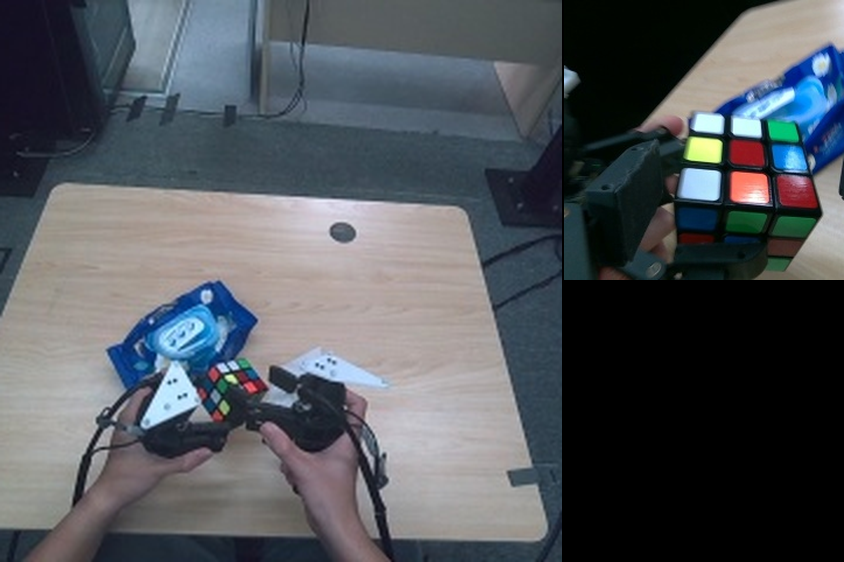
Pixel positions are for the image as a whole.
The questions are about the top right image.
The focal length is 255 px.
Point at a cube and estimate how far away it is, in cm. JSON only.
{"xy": [746, 188], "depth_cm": 10.0}
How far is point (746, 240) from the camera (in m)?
0.109
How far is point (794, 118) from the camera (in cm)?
24.0
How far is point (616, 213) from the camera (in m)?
0.062
